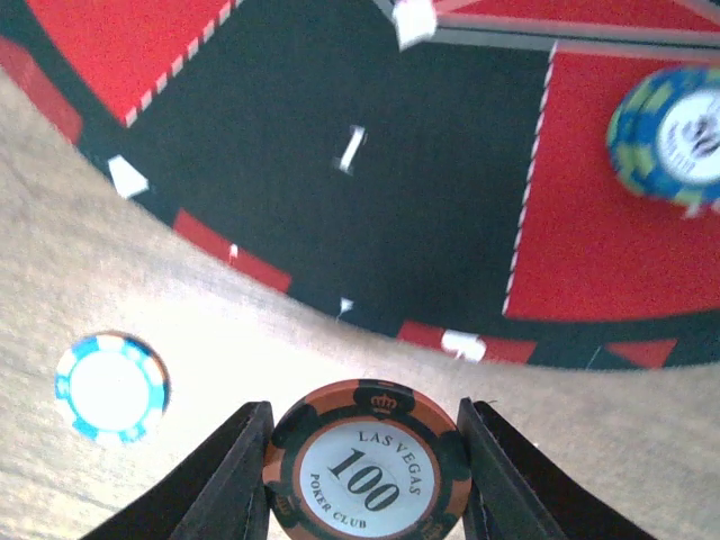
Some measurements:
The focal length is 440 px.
So how far is the surface at (32, 251) from the surface at (57, 171)?
Answer: 1.2 in
Between the surface at (717, 174) and the surface at (590, 131), how far is it?
Answer: About 1.5 in apart.
Is the surface at (57, 171) at less than 5 in from the camera? Answer yes or no.
Answer: no
Camera distance of the surface at (717, 174)?
Answer: 5.2 in from the camera.
Give me the range from the camera to the surface at (524, 217).
Answer: Roughly 5.7 in.
Distance from camera to the surface at (32, 251): does it exceed 3 in? Answer yes or no.
Answer: yes
Check whether the distance from the camera to the surface at (590, 131) exceeds 8 in. Answer yes or no.
Answer: no
